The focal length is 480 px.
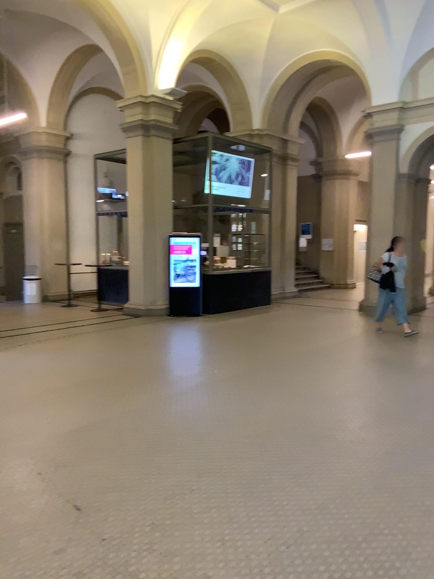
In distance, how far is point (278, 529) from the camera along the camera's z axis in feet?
8.91

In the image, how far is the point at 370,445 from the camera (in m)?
3.80

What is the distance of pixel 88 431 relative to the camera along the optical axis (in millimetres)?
4031

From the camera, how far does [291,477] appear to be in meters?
3.30

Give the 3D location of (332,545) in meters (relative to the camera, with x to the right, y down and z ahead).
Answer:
(0.62, 1.40, 2.57)

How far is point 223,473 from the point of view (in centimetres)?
336

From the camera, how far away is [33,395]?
4.89 meters

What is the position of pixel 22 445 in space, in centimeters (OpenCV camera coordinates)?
(-151, 127, 376)

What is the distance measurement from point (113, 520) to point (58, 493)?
0.50 m

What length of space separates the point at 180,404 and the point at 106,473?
55.6 inches

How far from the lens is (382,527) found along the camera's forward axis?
272cm

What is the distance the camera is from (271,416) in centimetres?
443

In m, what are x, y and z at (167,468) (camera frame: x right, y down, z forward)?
(-0.35, 1.32, 3.42)

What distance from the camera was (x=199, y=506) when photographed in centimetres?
294
